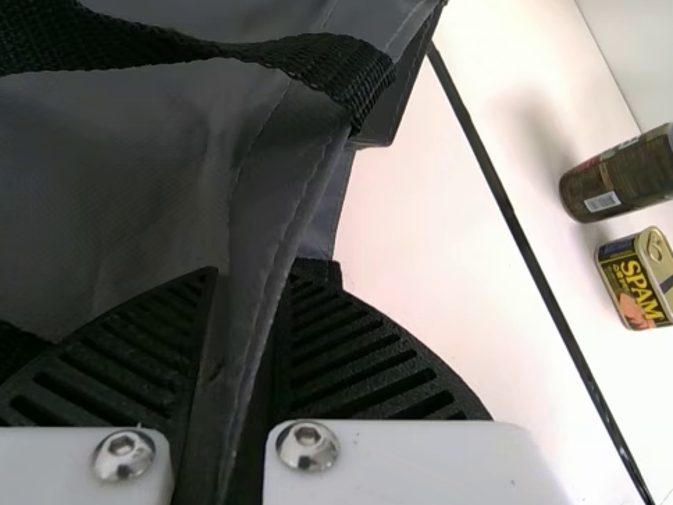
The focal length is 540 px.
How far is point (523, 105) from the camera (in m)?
0.594
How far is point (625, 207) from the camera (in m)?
0.537
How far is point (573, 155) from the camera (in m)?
0.611
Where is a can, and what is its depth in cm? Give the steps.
Position in the image: (641, 273)
Endpoints: (626, 238), (665, 325)
Size in pixels = √((665 − 626)² + (325 − 238)²) = 95 px
Actual size ≈ 9.3 cm
Depth = focal length × actual size / size in pixels = 540 × 9.3 / 95 = 52.9 cm
